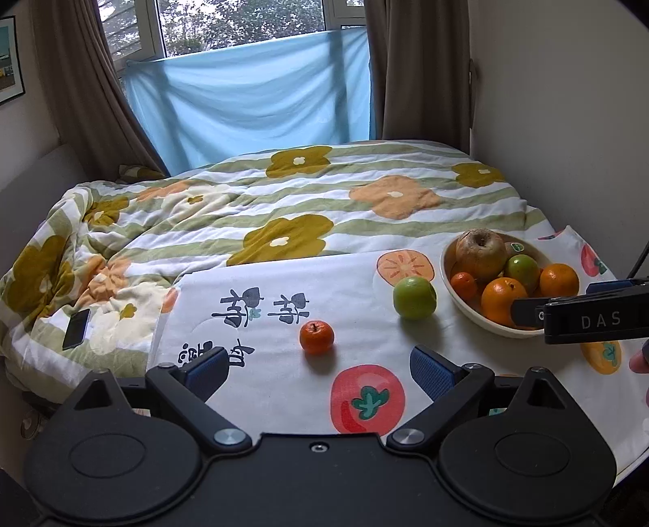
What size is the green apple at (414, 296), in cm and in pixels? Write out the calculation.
True size ≈ 4.9 cm
Endpoints: (414, 276), (414, 319)
Apparent size = 319 − 276 = 43 px
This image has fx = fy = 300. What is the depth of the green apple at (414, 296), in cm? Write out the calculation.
Distance = focal length × true size ÷ apparent size = 300 × 4.9 ÷ 43 = 34.2 cm
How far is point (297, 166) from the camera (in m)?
1.16
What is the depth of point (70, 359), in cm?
55.1
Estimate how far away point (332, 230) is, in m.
0.80
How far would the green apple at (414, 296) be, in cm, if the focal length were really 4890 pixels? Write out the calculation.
Distance = focal length × true size ÷ apparent size = 4890 × 4.9 ÷ 43 = 557.2 cm
